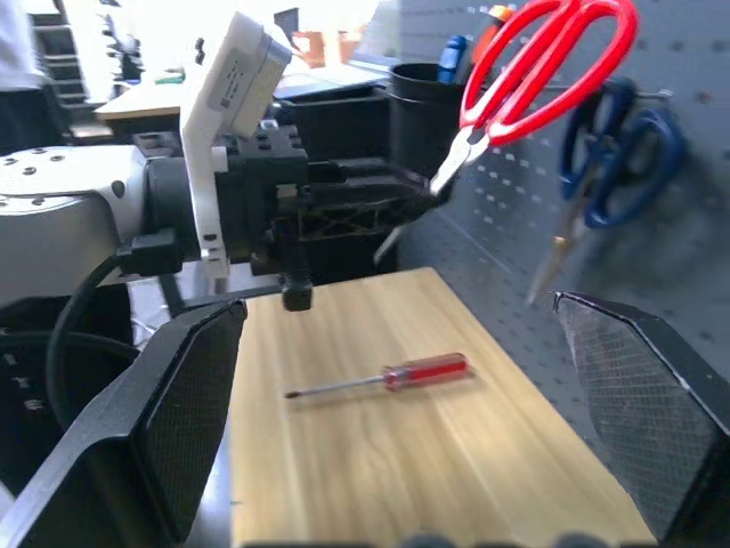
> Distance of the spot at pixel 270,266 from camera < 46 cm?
Yes.
